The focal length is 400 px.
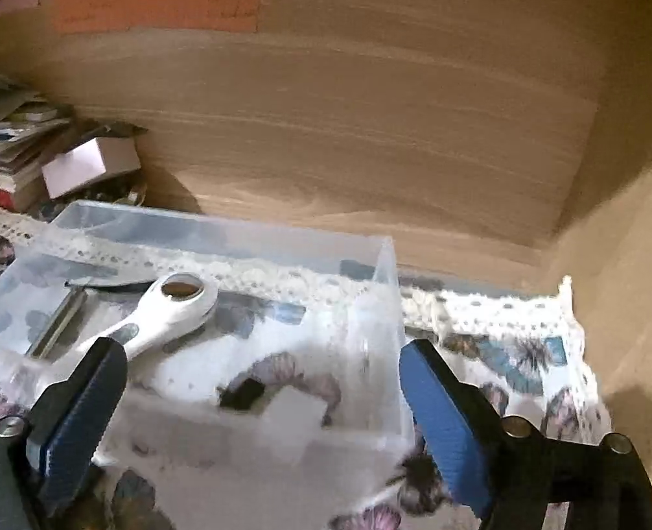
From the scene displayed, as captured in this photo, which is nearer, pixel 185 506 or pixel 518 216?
pixel 185 506

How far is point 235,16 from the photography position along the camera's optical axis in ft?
0.921

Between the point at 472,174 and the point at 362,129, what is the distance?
0.361 feet

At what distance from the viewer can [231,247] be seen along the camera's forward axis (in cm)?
31.3

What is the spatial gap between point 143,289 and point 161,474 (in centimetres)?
16.2

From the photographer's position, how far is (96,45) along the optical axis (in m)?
0.295

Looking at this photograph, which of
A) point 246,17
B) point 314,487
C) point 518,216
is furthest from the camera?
point 518,216

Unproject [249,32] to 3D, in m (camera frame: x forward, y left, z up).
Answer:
(0.289, 0.058, 0.194)

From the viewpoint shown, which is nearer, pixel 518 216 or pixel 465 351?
pixel 465 351

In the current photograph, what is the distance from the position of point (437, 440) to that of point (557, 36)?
1.092ft

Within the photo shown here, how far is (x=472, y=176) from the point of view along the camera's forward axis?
1.140 ft

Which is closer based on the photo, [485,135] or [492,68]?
[492,68]

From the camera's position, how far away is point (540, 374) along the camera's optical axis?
29.1 cm

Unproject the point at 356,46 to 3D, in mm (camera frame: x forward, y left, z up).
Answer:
(291, -30, 176)

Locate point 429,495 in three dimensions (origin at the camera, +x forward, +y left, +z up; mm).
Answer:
(212, -69, -141)

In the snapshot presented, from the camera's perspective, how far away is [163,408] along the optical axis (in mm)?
165

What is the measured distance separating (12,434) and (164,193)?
36.4cm

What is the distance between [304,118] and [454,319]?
21.6 centimetres

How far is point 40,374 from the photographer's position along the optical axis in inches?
6.46

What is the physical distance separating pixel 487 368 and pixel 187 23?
0.382 meters

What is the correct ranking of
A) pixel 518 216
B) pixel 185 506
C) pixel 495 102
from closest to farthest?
pixel 185 506 → pixel 495 102 → pixel 518 216

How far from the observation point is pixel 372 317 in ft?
1.058

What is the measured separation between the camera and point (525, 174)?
338mm
